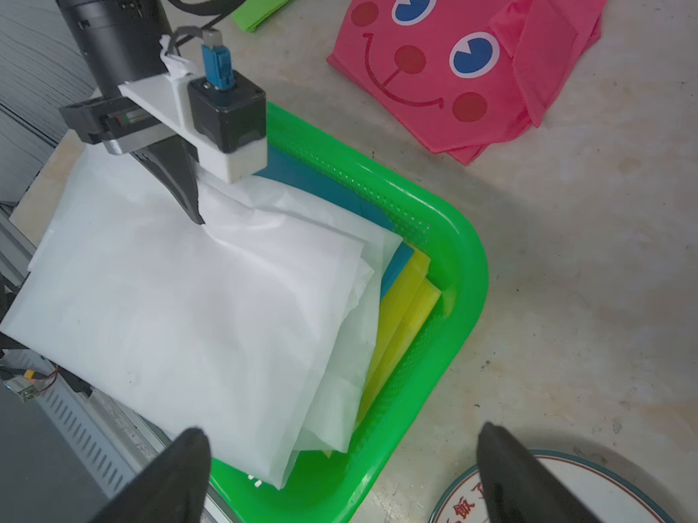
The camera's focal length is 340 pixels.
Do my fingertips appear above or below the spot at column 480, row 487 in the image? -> In the image, the fingertips are above the spot at column 480, row 487.
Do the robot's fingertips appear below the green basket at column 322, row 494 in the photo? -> No.
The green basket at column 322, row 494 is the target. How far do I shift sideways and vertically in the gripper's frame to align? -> You'd move 1.8 cm to the left and 18.1 cm down.
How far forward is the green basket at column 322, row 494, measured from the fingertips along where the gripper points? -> 8.1 cm ahead.
